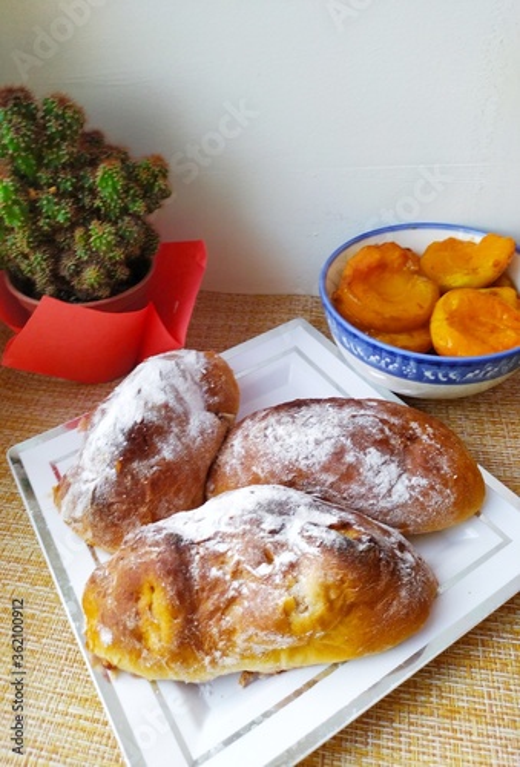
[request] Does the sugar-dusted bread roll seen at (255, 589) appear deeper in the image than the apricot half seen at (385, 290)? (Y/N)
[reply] N
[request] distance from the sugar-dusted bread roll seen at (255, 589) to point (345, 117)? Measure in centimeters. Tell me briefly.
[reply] About 26cm, straight-line.
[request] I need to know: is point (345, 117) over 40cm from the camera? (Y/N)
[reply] Y
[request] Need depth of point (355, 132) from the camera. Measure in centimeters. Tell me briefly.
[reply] The camera is 56cm from point (355, 132).
